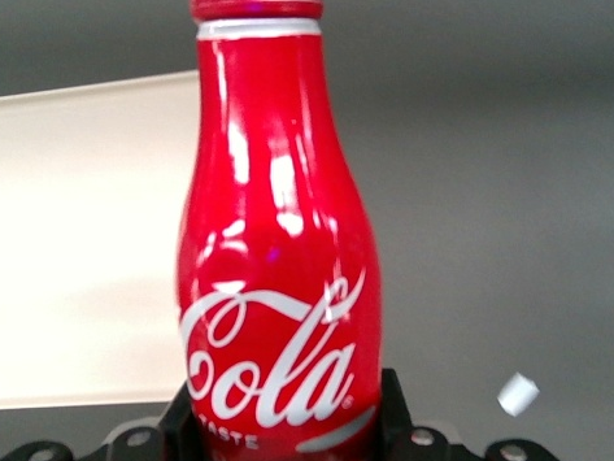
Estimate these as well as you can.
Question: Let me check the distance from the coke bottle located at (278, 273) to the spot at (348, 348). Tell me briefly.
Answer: Roughly 24 mm in a straight line.

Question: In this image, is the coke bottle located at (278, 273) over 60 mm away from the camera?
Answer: Yes

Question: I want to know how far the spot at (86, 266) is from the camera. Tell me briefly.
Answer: Approximately 432 mm.

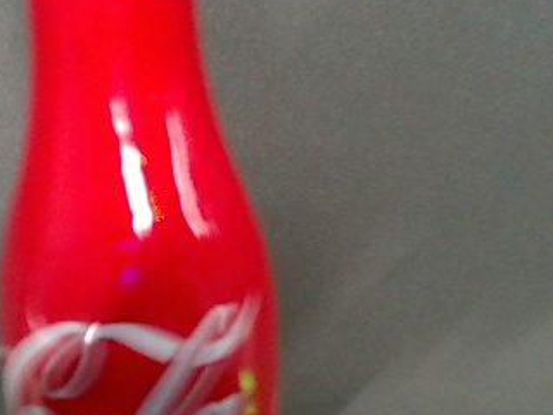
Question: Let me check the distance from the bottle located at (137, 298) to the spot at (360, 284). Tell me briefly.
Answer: Roughly 68 mm in a straight line.

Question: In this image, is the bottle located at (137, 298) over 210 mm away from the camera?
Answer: No

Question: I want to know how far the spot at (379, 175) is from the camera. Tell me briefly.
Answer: Approximately 152 mm.

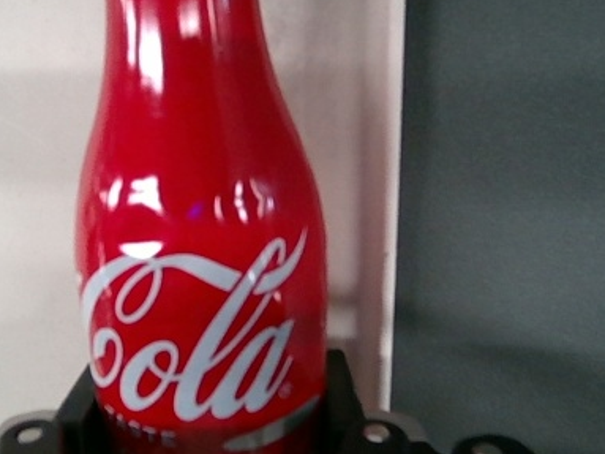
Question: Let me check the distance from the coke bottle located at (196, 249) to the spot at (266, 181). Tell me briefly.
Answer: Roughly 15 mm in a straight line.

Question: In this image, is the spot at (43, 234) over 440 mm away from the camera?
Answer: No

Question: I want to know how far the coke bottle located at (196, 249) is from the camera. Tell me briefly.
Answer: Approximately 95 mm.

